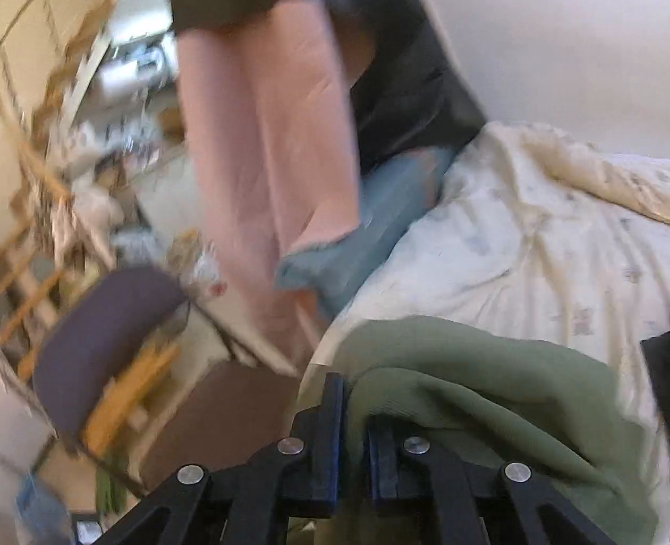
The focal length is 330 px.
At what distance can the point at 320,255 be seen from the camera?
0.446 metres

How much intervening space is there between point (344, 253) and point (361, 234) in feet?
0.173

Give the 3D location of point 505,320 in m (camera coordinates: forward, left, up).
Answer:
(0.462, -0.269, -0.073)

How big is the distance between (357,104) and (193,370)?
1.325m

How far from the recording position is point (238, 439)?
1.668ft

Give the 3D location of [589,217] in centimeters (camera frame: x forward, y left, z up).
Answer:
(58.4, -58.6, 14.3)

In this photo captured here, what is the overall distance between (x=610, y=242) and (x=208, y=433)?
2.996ft

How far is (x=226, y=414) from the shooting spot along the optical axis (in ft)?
1.867

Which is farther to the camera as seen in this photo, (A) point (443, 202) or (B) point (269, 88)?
(A) point (443, 202)

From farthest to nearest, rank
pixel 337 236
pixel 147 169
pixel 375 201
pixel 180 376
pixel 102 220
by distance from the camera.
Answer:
pixel 147 169, pixel 180 376, pixel 102 220, pixel 375 201, pixel 337 236

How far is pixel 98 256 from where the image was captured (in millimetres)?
1073

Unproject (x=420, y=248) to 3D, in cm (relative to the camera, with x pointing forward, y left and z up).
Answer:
(54.9, -14.5, 4.2)

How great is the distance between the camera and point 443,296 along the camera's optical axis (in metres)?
0.489

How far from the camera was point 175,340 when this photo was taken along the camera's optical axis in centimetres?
161.9

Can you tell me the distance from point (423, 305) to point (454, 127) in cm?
55.0

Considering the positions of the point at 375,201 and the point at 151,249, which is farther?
the point at 151,249

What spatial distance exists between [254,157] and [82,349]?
535mm

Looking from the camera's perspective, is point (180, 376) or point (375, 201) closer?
point (375, 201)

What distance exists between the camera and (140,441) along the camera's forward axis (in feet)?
3.701

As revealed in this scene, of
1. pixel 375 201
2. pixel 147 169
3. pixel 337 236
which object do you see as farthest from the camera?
pixel 147 169

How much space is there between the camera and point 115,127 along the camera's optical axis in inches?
75.60

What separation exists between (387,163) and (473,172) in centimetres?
26.0

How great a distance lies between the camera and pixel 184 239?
1.951m
